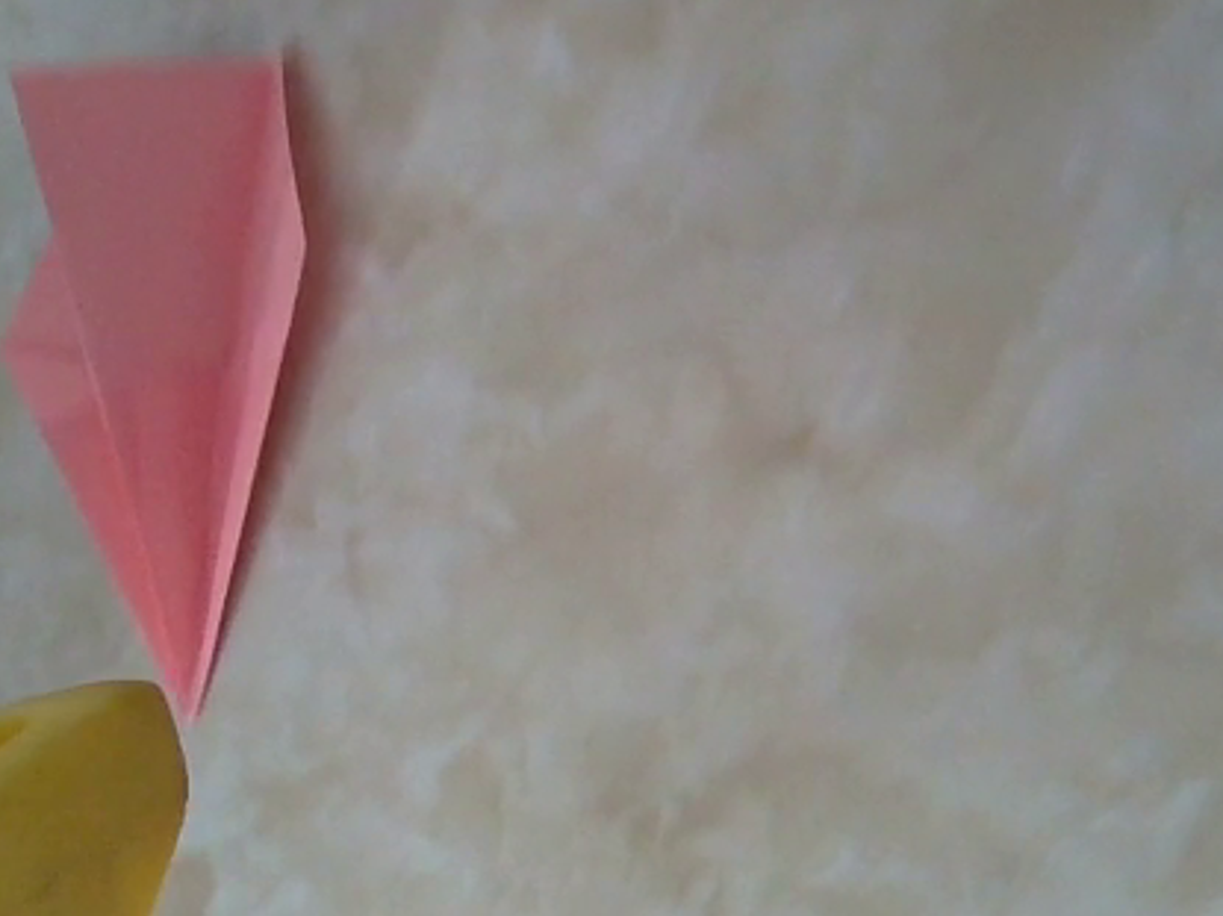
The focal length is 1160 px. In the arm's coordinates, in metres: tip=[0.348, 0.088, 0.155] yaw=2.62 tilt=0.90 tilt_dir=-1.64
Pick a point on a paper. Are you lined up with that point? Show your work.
Paper: pixel (142, 351)
Spot straight below the gripper: (1126, 718)
Gap right in the picture: about -0.264 m
Gap up in the picture: about 0.102 m
Picture right, in the arm's axes = (cos(yaw), sin(yaw)) = (cos(2.62), sin(2.62)) = (-0.867, 0.498)
Picture up, in the arm's axes = (-sin(yaw), cos(yaw)) = (-0.498, -0.867)
Move = gap right * picture right + gap up * picture up = -0.264 * (-0.867, 0.498) + 0.102 * (-0.498, -0.867) = (0.178, -0.220) m
Target = tip + move = (0.348, 0.088) + (0.178, -0.220) = (0.526, -0.132) m
Distance to move = sqrt(0.178^2 + (-0.220)^2) = 0.283 m
Lined up (within 0.02 m)? 0.283 >= 0.02, so no
